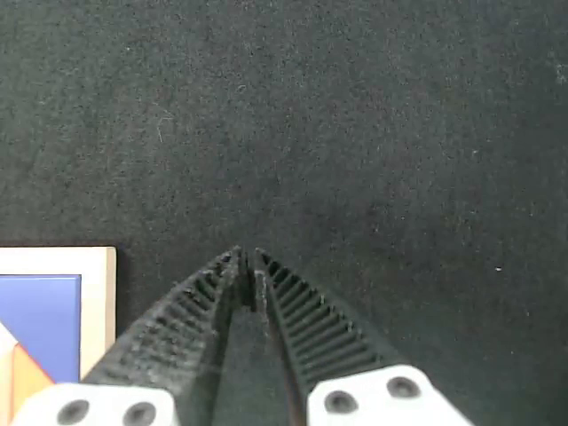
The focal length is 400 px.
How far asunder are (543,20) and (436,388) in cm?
15.3

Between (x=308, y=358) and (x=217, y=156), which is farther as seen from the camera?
(x=217, y=156)

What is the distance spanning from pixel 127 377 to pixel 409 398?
55 millimetres

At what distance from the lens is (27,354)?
150mm

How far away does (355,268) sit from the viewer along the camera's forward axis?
15.8cm

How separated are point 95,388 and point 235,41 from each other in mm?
139

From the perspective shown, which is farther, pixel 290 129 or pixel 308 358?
pixel 290 129

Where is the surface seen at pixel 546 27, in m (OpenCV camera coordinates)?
(0.109, -0.073, 0.164)

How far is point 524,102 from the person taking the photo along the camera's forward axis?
162 millimetres

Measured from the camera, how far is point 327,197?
160mm

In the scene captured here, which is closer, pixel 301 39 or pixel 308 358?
pixel 308 358

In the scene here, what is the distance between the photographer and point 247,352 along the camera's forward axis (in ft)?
0.513

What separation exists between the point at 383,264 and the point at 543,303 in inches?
2.44

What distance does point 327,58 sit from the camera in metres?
0.166

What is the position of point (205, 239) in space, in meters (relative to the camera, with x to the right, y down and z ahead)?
(-0.029, 0.013, 0.160)

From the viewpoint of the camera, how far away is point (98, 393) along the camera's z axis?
7.5 cm

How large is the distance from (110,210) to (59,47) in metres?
0.074

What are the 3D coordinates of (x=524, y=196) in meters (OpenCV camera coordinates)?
(0.096, -0.004, 0.159)

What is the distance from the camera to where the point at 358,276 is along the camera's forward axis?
0.157m

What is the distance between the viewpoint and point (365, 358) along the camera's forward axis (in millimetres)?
86

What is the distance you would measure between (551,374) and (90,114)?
0.208 m
